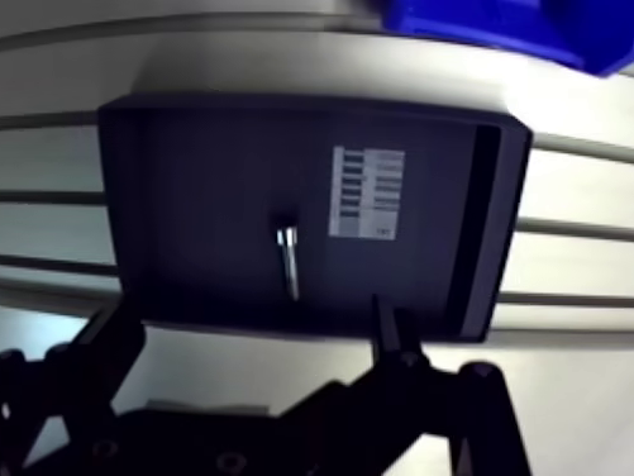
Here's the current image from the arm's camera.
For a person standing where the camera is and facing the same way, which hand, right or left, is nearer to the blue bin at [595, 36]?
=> right
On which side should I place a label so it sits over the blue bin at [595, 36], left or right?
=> right
